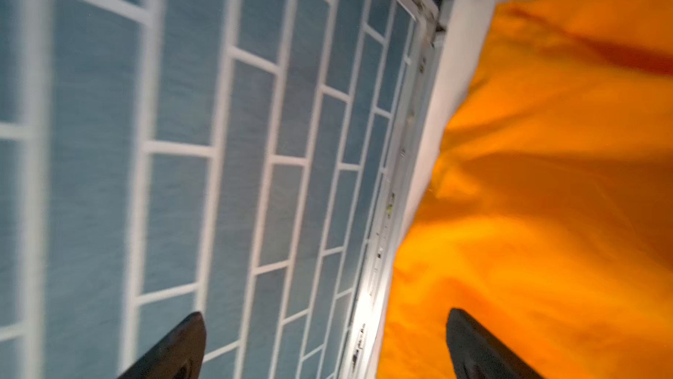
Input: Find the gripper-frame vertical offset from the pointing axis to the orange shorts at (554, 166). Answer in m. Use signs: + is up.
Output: +0.021
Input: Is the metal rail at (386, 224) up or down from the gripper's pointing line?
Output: down
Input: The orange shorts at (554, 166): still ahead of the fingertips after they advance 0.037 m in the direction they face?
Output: yes
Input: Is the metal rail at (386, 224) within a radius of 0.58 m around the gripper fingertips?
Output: yes
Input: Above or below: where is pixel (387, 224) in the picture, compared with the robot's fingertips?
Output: above
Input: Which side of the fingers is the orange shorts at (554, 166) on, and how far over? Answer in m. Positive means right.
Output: +0.148
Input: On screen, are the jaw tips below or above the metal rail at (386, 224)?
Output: below
